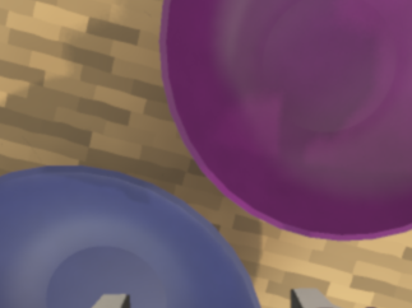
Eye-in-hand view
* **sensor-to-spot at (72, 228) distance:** 21.4 centimetres
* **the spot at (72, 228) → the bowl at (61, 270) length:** 2.8 centimetres
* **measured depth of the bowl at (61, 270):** 21.9 centimetres
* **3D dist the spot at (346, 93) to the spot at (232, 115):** 6.5 centimetres
